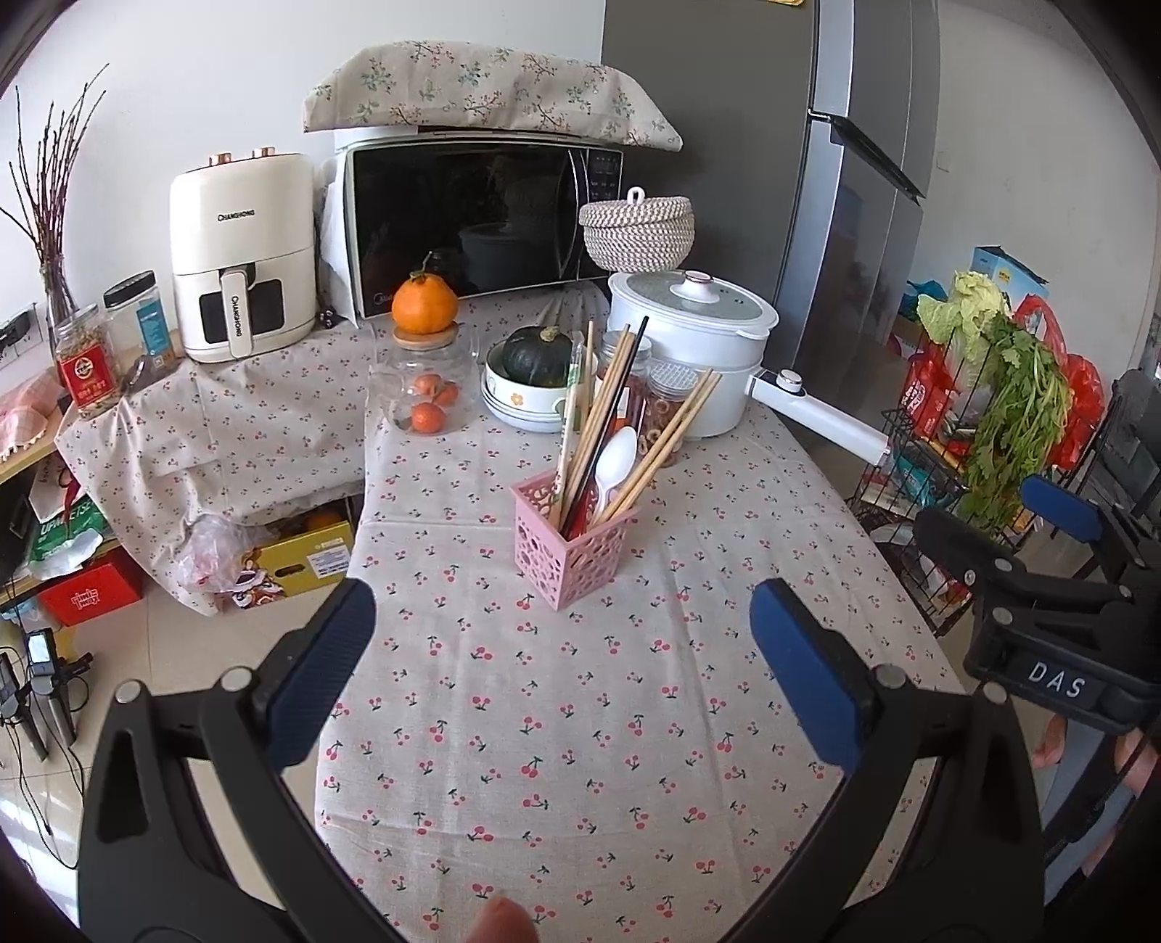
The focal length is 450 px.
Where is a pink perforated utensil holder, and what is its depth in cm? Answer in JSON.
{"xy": [562, 568], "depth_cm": 33.4}
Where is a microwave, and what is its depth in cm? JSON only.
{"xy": [481, 207], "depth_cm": 56.1}
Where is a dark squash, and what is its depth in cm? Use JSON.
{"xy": [538, 355], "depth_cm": 54.5}
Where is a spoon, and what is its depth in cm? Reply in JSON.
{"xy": [618, 456], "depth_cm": 35.4}
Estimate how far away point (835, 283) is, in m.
0.657
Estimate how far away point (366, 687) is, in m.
0.297
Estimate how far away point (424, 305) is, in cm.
47.3
